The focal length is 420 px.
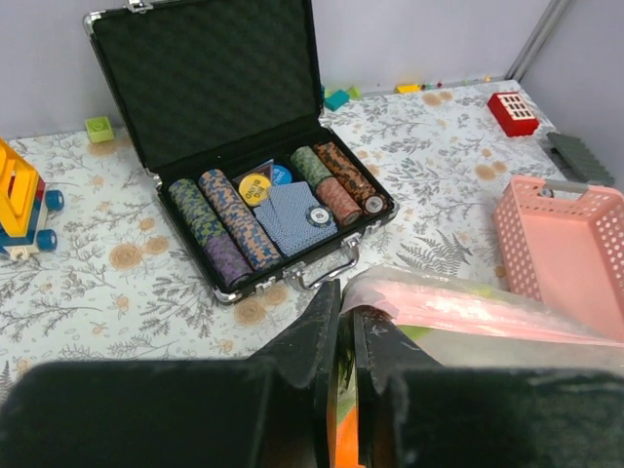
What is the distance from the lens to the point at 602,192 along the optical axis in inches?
25.77

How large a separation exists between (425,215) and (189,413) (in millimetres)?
679

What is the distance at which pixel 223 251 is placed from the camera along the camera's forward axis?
0.549 m

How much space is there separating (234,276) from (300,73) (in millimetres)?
339

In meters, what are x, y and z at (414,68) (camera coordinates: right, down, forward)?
(0.212, -0.339, 0.843)

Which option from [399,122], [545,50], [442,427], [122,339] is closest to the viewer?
[442,427]

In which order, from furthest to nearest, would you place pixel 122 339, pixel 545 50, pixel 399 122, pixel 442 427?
pixel 545 50, pixel 399 122, pixel 122 339, pixel 442 427

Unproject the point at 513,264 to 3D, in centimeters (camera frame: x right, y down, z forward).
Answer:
(30.1, 4.6, 59.8)

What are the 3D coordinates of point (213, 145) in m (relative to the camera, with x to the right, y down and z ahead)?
(-0.146, -0.132, 0.644)

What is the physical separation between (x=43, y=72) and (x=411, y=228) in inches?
22.47

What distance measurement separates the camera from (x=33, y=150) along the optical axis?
2.152ft

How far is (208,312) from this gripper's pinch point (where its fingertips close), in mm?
435

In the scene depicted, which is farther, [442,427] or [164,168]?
[164,168]

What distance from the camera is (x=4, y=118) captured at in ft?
2.122

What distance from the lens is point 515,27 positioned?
84.0 cm

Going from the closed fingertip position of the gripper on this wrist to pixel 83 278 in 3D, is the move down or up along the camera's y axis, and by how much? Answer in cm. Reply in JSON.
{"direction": "down", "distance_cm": 3.6}

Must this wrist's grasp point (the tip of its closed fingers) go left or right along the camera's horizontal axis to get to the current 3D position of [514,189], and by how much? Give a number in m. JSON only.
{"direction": "right", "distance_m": 0.301}

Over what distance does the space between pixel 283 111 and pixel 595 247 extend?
579mm

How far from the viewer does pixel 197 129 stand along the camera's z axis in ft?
2.030

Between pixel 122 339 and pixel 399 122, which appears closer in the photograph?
pixel 122 339

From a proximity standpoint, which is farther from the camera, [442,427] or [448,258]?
[448,258]

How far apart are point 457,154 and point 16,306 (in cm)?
71.1

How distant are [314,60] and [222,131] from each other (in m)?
0.180

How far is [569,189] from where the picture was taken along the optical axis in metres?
0.655

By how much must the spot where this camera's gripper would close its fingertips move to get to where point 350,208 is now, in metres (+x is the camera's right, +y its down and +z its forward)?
(0.045, -0.058, 0.466)

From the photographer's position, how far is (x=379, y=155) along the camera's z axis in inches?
29.17

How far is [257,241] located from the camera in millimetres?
563
